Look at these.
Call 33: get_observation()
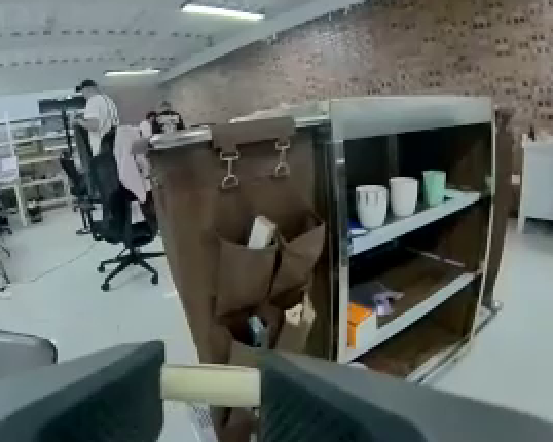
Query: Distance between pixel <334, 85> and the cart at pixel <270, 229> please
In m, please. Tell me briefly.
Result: Around 3.89 m.
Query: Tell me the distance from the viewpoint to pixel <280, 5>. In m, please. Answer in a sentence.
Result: The camera is 3.94 m from pixel <280, 5>.
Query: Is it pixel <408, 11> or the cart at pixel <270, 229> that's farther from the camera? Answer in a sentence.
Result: Pixel <408, 11>, it's more distant.
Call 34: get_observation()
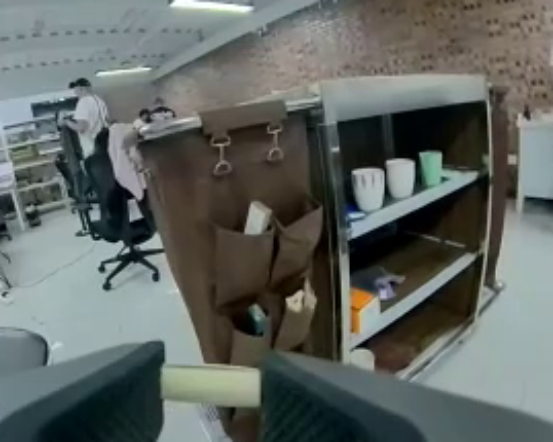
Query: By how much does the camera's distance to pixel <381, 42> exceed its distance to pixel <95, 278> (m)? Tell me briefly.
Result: About 0.94 m further away.
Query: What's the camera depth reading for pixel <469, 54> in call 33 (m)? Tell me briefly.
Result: Looks like 2.64 m.
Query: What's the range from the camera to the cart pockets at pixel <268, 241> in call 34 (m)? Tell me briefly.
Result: Close to 0.50 m.
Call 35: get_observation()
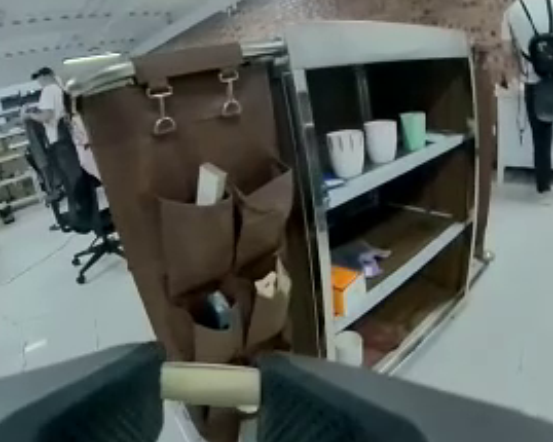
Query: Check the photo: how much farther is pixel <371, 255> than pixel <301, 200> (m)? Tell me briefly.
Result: Estimated 0.36 m.
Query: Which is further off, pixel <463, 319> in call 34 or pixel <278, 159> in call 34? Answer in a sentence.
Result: That's pixel <463, 319> in call 34.
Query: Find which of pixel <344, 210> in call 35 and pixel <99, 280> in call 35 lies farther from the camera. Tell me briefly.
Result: Probably pixel <99, 280> in call 35.
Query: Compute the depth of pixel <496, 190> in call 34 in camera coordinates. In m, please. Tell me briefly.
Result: Approximately 1.09 m.
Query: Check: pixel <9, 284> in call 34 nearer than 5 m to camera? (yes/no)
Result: Yes
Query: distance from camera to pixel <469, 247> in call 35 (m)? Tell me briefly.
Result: Depth: 1.05 m.
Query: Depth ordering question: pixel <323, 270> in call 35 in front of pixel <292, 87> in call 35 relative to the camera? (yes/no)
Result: No
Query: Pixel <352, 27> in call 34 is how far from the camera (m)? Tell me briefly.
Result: Maybe 3.36 m.
